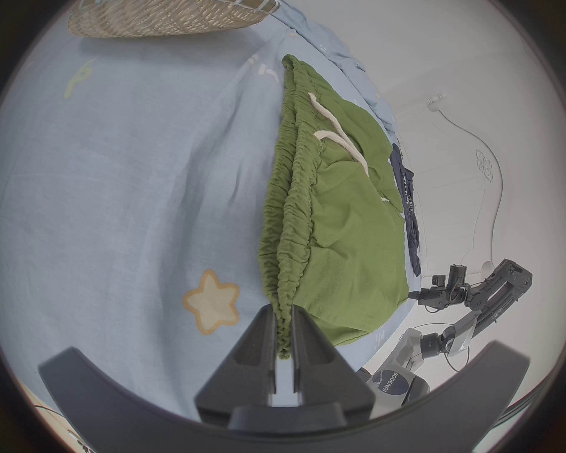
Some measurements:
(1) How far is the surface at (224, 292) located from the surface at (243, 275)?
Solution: 1.6cm
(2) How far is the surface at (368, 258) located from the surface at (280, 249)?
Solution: 11.8cm
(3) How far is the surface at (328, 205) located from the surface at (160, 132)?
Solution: 13.6cm
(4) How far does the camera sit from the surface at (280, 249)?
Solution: I'd say 9.1cm.
